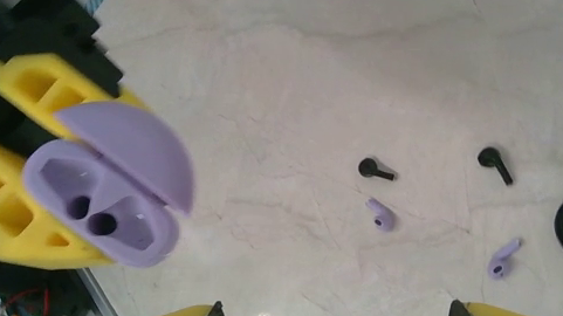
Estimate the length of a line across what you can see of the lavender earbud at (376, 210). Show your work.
Real span ~ 3.0 cm
Endpoints: (367, 201), (393, 228)
Apparent span = sqrt((393 - 367)**2 + (228 - 201)**2) = 37 px
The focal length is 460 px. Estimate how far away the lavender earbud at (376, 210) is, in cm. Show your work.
Depth = focal length * real span / apparent span = 460 * 3.0 / 37 = 37.3 cm
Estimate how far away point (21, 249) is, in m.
0.14
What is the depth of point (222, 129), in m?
0.49
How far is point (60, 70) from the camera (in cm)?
14.5
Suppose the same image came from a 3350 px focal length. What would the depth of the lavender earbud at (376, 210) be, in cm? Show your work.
Depth = focal length * real span / apparent span = 3350 * 3.0 / 37 = 271.6 cm
